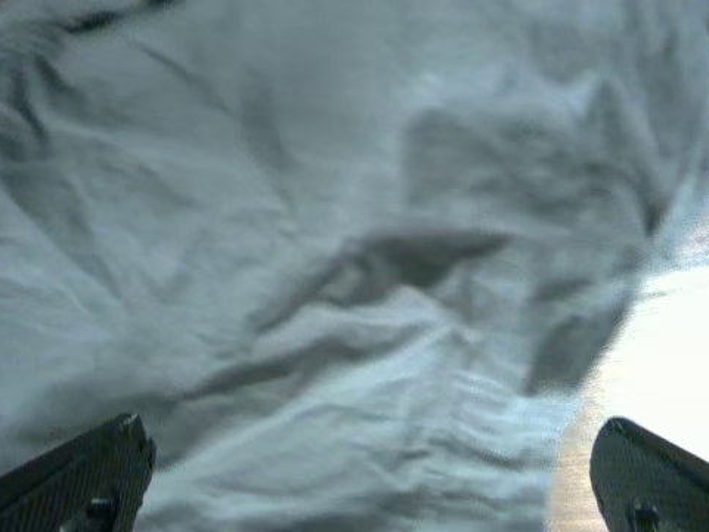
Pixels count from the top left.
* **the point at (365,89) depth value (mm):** 201
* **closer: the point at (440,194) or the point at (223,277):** point at (440,194)
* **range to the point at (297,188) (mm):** 217
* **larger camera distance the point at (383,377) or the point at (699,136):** point at (383,377)
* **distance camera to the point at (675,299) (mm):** 189
